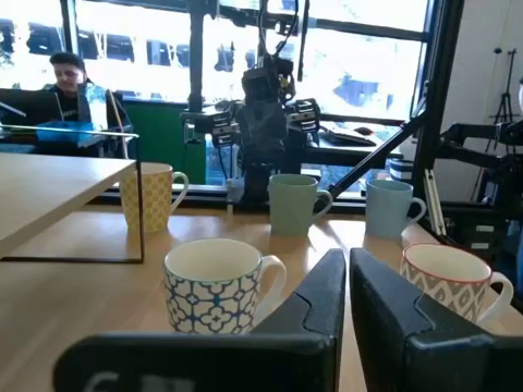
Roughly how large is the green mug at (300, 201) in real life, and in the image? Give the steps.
Actual size: about 11.4 cm
Edge pixels: (300, 175), (300, 234)
Apparent size = 234 - 175 = 59 px
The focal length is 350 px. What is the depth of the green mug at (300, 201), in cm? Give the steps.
Depth = focal length * actual size / apparent size = 350 * 11.4 / 59 = 67.6 cm
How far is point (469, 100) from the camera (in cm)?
301.1
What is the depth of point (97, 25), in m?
2.751
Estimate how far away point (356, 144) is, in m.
1.372
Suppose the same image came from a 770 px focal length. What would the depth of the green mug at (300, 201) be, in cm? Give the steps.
Depth = focal length * actual size / apparent size = 770 * 11.4 / 59 = 148.8 cm
